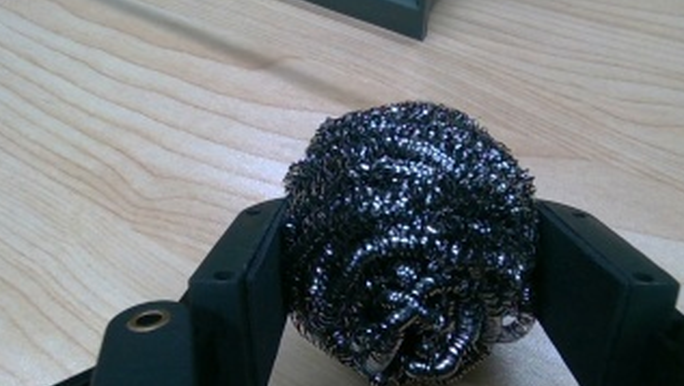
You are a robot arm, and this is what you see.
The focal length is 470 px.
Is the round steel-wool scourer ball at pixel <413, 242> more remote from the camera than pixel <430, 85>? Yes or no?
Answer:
No
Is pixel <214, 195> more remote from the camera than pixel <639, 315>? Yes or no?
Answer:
Yes
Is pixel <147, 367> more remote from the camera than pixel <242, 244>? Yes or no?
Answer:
No
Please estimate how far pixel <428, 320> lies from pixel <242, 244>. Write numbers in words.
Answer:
Three centimetres
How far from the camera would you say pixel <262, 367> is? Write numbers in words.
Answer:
Eight centimetres
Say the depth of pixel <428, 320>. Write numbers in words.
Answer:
Seven centimetres
